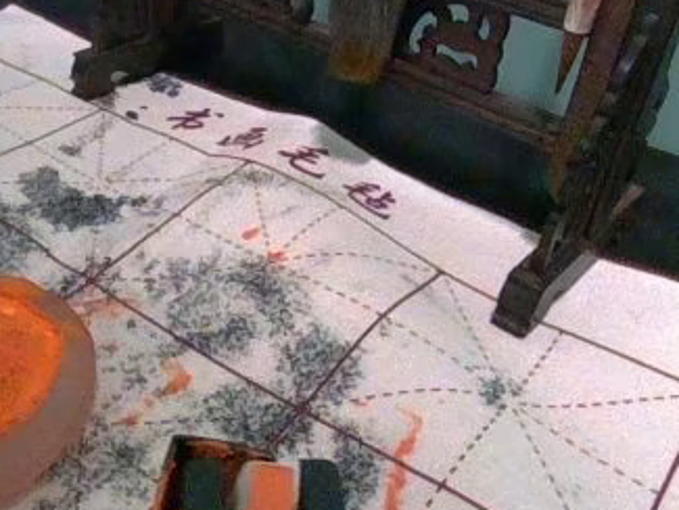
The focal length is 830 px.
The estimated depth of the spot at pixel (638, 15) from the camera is 278 mm.
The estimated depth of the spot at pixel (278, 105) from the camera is 423 mm.
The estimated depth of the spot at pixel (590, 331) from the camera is 314 mm.
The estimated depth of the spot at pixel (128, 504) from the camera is 233 mm.
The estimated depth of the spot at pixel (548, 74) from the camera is 437 mm.
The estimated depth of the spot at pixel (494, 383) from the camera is 285 mm.
